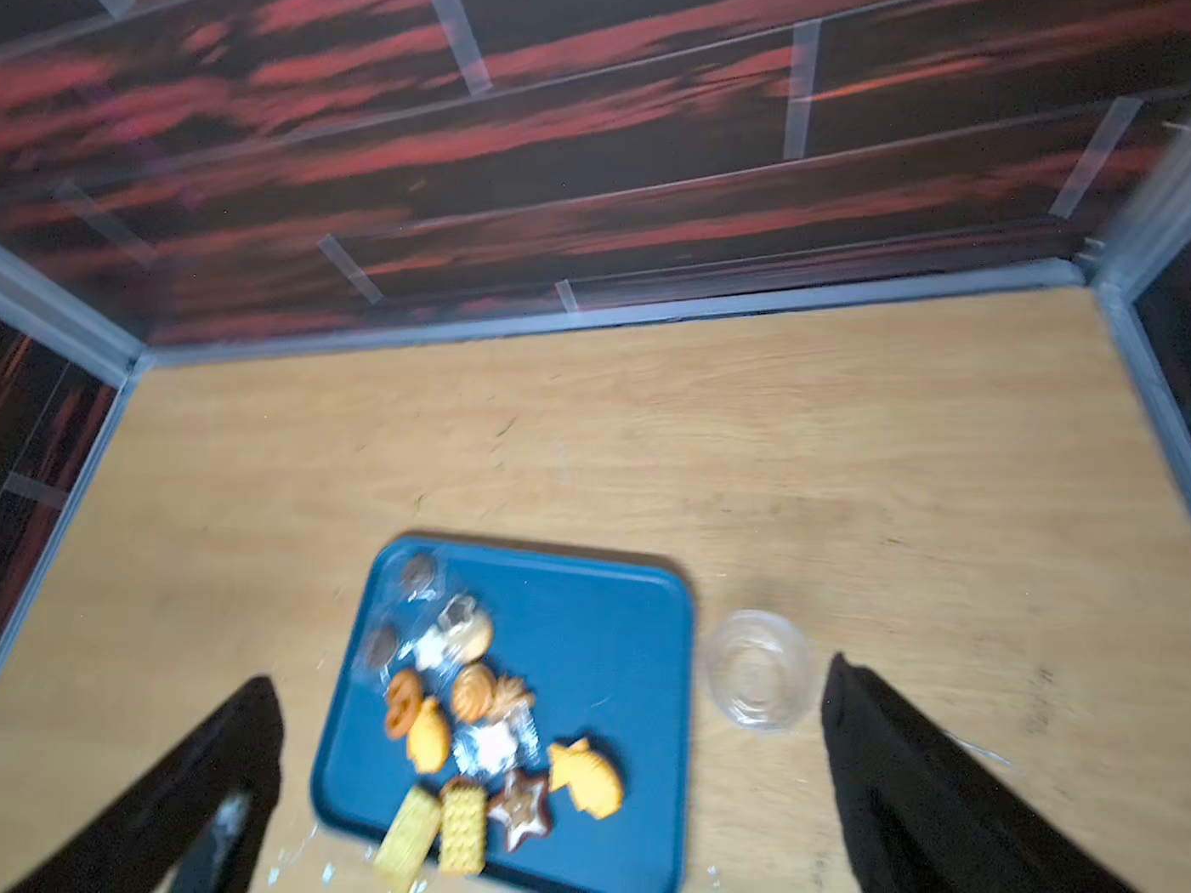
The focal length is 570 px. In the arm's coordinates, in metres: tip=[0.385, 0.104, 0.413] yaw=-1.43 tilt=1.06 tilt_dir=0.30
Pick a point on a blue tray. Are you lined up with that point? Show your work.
Blue tray: at (596, 622)
Going straight down, the gripper lands at: (695, 762)
Offset right in the picture ~ -0.071 m
Offset up in the picture ~ 0.094 m
Picture right, in the arm's axes = (cos(yaw), sin(yaw)) = (cos(-1.43), sin(-1.43)) = (0.140, -0.990)
Picture up, in the arm's axes = (-sin(yaw), cos(yaw)) = (0.990, 0.140)
Move = offset right * picture right + offset up * picture up = -0.071 * (0.140, -0.990) + 0.094 * (0.990, 0.140) = (0.083, 0.083) m
New position = tip + move = (0.385, 0.104) + (0.083, 0.083) = (0.468, 0.187) m
Length of the move = sqrt(0.083**2 + 0.083**2) = 0.117 m
Lined up (within 0.02 m)? 0.117 >= 0.02, so no
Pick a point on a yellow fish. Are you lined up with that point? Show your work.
Yellow fish: at (584, 770)
Going straight down, the gripper lands at: (695, 762)
Offset right in the picture ~ -0.081 m
Offset up in the picture ~ -0.006 m
Picture right, in the arm's axes = (cos(yaw), sin(yaw)) = (cos(-1.43), sin(-1.43)) = (0.140, -0.990)
Picture up, in the arm's axes = (-sin(yaw), cos(yaw)) = (0.990, 0.140)
Move = offset right * picture right + offset up * picture up = -0.081 * (0.140, -0.990) + (-0.006) * (0.990, 0.140) = (-0.017, 0.079) m
New position = tip + move = (0.385, 0.104) + (-0.017, 0.079) = (0.368, 0.183) m
Length of the move = sqrt((-0.017)**2 + 0.079**2) = 0.081 m
Lined up (within 0.02 m)? 0.081 >= 0.02, so no
